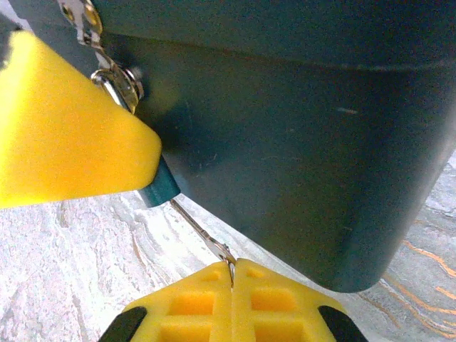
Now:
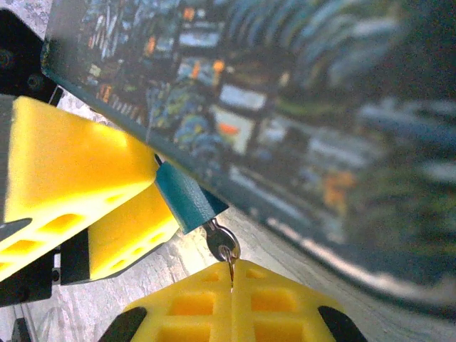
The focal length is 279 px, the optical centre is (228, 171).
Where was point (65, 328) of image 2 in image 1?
out of view
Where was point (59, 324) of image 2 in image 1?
out of view
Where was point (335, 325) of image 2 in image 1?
on the gripper
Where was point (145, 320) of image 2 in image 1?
on the gripper
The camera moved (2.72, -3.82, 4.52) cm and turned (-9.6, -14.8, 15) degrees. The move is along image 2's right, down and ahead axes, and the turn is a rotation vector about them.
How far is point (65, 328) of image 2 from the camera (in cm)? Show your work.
In image 1: out of view, so can't triangulate
Depth ~ 27.4 cm
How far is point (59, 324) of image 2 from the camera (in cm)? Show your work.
In image 1: out of view, so can't triangulate
Depth ~ 28.8 cm
